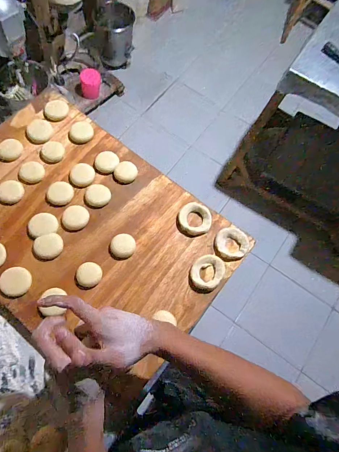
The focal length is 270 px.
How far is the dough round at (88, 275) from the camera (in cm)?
53.1
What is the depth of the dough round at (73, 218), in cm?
56.8
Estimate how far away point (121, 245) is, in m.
0.545
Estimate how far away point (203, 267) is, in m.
0.528
